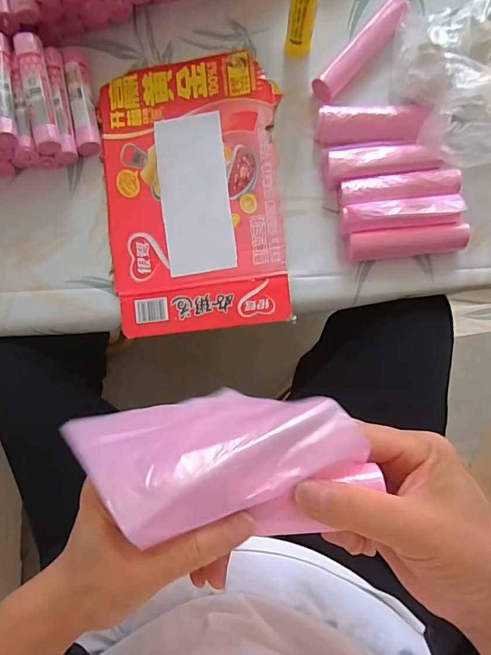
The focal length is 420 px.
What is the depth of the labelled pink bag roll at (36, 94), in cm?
46.6
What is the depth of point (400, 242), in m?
0.437
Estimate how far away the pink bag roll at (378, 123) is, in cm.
45.4
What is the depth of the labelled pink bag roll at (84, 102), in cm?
49.4
